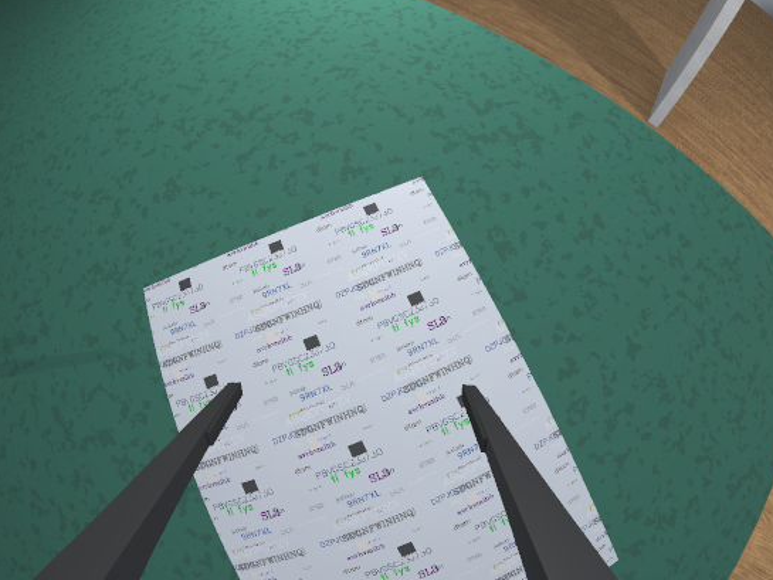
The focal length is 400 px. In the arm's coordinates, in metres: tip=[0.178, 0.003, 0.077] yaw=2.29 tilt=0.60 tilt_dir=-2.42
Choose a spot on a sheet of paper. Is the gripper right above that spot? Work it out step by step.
Sheet of paper: at (358, 399)
Going straight down, the gripper lands at: (362, 401)
Gap right in the image: about -0.003 m
Gap up in the image: about 0.001 m
Image right, in the arm's axes = (cos(yaw), sin(yaw)) = (cos(2.29), sin(2.29)) = (-0.659, 0.752)
Image up, in the arm's axes = (-sin(yaw), cos(yaw)) = (-0.752, -0.659)
Move = gap right * image right + gap up * image up = -0.003 * (-0.659, 0.752) + 0.001 * (-0.752, -0.659) = (0.001, -0.003) m
Goal = tip + move = (0.178, 0.003) + (0.001, -0.003) = (0.179, 0.000) m
Distance to move = sqrt(0.001^2 + (-0.003)^2) = 0.003 m
Lined up (within 0.02 m)? 0.003 < 0.02, so yes
